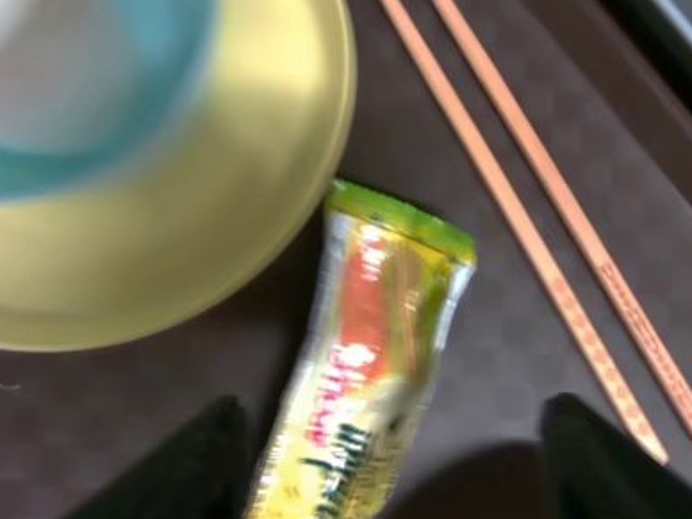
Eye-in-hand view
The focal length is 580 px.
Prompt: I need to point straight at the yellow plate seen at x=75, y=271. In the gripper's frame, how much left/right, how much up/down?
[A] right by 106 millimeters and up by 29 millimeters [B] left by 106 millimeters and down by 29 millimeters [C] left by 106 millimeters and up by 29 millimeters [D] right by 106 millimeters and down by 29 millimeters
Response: B

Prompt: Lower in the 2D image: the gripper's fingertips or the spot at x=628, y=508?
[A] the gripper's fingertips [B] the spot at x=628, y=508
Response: B

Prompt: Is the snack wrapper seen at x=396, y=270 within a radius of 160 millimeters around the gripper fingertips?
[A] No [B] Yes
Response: B

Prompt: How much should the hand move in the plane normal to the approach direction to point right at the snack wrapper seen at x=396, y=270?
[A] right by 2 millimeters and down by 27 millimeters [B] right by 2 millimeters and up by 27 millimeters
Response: A

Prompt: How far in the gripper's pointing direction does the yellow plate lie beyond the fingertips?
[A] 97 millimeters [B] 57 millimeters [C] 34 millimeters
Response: A

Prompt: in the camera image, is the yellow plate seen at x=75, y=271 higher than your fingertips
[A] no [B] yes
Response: B

